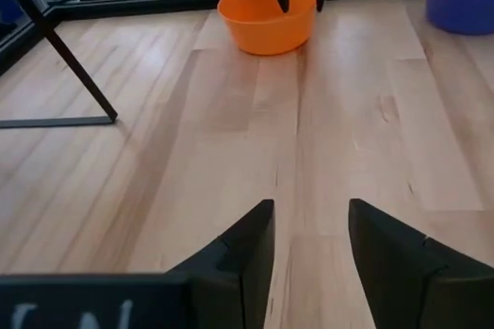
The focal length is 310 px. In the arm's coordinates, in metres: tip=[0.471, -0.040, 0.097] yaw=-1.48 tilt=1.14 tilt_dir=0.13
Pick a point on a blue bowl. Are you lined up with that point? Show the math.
Blue bowl: pixel (465, 11)
Going straight down, the gripper lands at: (318, 313)
Offset right in the picture ≈ 0.183 m
Offset up in the picture ≈ 0.288 m
Picture right, in the arm's axes = (cos(yaw), sin(yaw)) = (cos(-1.48), sin(-1.48)) = (0.091, -0.996)
Picture up, in the arm's axes = (-sin(yaw), cos(yaw)) = (0.996, 0.091)
Move = offset right · picture right + offset up · picture up = 0.183 · (0.091, -0.996) + 0.288 · (0.996, 0.091) = (0.304, -0.156) m
New position = tip + move = (0.471, -0.040) + (0.304, -0.156) = (0.775, -0.196) m
Distance to move = √(0.304² + (-0.156)²) = 0.342 m
Lined up (within 0.02 m)? 0.342 ≥ 0.02, so no
